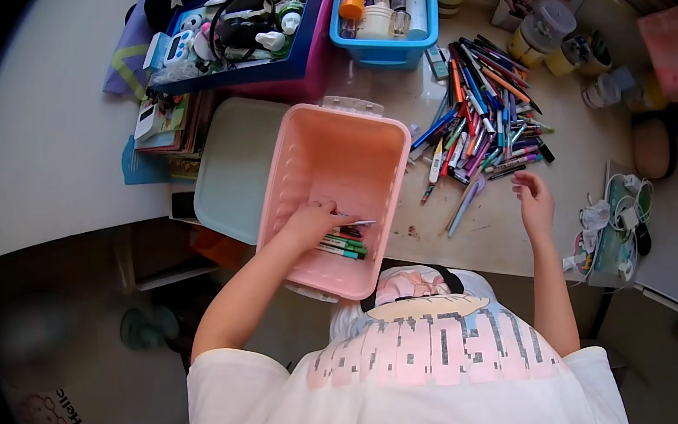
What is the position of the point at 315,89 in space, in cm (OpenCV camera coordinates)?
(-5.9, -27.5, 55.5)

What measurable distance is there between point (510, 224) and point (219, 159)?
2.283ft

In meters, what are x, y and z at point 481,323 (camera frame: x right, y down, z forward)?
(0.147, 0.116, 0.232)

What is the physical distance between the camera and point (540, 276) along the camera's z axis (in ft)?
1.041

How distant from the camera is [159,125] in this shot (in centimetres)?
49.7

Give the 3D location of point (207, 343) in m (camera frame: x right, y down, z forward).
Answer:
(-0.190, 0.176, 0.305)

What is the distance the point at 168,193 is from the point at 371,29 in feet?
2.344

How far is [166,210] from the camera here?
716 mm

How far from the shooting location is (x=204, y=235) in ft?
3.813

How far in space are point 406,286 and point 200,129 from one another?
0.587 m

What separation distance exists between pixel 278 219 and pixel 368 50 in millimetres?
355

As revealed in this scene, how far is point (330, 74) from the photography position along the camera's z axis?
23.11 inches

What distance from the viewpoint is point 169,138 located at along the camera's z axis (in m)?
0.503

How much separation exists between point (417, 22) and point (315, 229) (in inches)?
17.48

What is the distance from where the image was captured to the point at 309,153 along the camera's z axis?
583 mm

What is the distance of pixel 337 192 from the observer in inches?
23.60

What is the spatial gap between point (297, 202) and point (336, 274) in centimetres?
16.6

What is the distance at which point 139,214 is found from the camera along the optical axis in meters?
0.693
